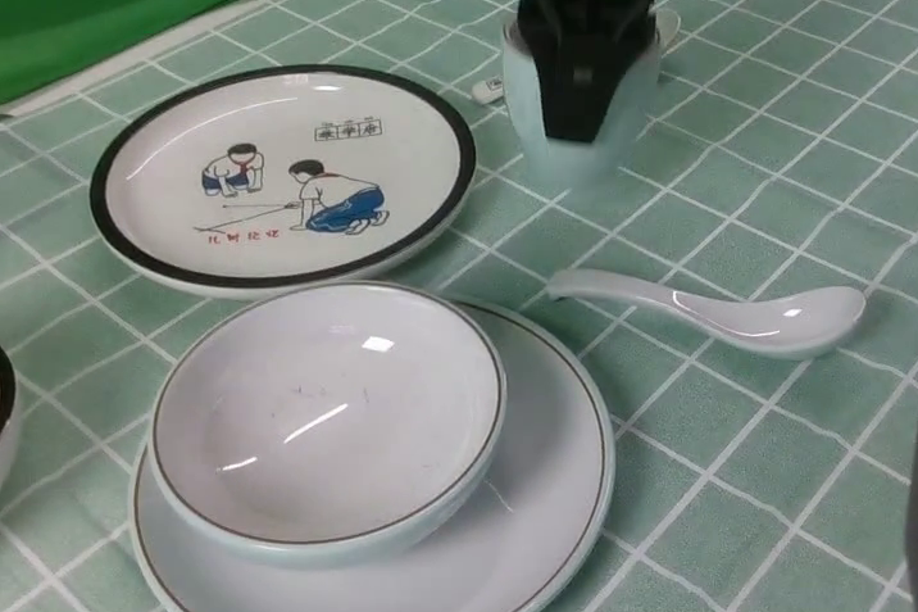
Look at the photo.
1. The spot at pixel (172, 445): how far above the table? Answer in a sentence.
Its height is 4.6 centimetres.
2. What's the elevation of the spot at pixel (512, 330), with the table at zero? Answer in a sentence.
It's 1.8 centimetres up.
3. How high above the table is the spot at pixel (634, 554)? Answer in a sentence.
Its height is 0.0 centimetres.
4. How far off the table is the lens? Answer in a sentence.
The camera is at 37.0 centimetres.
